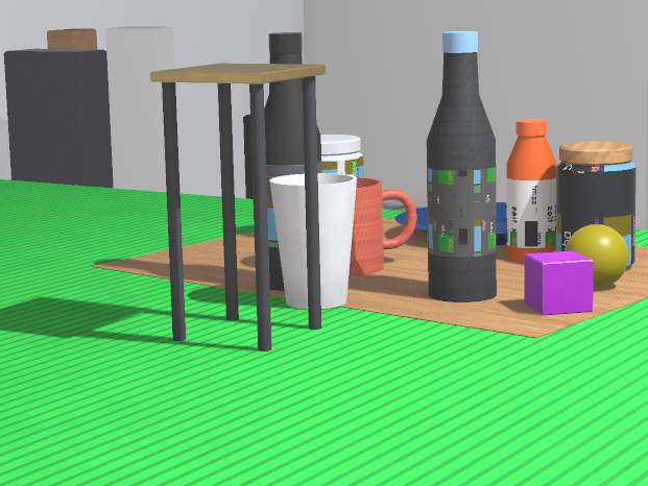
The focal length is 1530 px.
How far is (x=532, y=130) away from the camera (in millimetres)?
1478

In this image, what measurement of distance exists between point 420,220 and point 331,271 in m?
0.387

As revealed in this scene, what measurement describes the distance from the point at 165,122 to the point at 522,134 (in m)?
0.431

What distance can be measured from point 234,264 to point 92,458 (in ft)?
1.216

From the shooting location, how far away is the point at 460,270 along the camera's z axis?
132.3 centimetres

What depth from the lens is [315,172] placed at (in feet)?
4.016

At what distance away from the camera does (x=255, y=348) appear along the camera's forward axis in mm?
1188

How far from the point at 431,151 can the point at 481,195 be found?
0.057m

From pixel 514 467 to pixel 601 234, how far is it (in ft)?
1.621

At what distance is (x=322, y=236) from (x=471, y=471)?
17.37 inches

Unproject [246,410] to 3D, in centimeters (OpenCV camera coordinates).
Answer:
(-5.2, 11.2, 102.3)

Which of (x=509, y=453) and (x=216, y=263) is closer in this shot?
(x=509, y=453)

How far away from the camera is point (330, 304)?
1318 millimetres

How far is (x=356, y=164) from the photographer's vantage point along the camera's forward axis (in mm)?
1605

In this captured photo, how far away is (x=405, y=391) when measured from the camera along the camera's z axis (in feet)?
3.475

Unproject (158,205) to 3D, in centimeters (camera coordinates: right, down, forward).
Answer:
(-20.8, -4.6, 191.7)

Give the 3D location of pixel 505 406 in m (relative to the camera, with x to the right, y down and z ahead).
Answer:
(0.121, 0.108, 1.019)

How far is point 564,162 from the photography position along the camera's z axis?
1.438m

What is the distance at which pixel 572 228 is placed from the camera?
143.2cm
